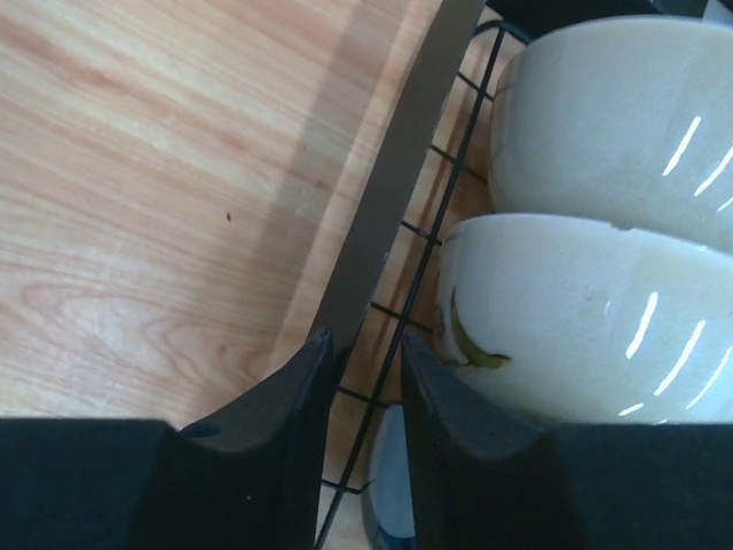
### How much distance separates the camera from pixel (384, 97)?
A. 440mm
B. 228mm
B

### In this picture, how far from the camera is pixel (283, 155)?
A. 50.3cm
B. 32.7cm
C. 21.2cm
C

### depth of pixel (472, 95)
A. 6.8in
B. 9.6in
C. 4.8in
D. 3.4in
B

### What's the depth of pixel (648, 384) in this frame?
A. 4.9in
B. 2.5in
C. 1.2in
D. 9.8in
A

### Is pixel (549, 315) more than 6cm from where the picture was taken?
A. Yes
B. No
A

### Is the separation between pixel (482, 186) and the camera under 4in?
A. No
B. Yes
A

